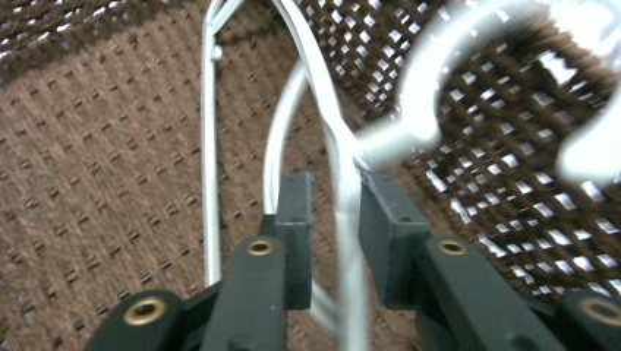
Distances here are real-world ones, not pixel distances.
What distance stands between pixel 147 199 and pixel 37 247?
0.06 metres

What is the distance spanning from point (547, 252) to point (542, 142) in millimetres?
64

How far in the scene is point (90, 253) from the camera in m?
0.17

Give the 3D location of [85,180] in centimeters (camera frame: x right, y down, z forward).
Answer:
(-13.4, 0.3, 18.8)

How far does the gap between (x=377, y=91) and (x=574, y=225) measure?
0.12m

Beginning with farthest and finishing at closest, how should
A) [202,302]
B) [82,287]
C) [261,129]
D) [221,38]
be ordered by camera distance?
[221,38], [261,129], [82,287], [202,302]

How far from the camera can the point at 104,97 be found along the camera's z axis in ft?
0.69

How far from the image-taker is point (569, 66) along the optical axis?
0.11 metres

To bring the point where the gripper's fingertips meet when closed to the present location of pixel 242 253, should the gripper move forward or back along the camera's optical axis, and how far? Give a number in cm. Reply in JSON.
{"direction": "back", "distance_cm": 4.6}

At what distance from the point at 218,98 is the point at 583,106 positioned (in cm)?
19.3

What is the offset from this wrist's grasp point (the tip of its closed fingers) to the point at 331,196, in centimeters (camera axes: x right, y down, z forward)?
(0.4, 0.6, 9.0)

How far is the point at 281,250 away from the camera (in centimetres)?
6.8

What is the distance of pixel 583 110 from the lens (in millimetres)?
109

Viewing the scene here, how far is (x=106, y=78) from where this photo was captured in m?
0.21

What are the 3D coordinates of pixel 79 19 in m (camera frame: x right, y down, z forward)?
(-0.162, -0.110, 0.221)

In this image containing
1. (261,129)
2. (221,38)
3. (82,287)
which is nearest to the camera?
(82,287)

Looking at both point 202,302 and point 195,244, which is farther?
point 195,244

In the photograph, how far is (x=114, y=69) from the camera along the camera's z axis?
0.712ft

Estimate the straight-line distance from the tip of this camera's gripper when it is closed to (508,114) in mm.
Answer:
84

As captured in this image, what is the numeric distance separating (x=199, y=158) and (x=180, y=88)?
55 mm

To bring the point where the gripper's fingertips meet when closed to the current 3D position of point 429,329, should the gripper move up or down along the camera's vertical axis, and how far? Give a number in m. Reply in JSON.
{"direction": "down", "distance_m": 0.025}

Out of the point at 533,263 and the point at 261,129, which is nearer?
the point at 533,263

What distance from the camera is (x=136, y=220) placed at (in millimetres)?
183

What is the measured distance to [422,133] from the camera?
0.10m

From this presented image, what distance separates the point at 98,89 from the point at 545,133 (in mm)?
253

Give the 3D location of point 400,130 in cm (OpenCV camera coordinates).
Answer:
(2.8, -1.4, 9.9)
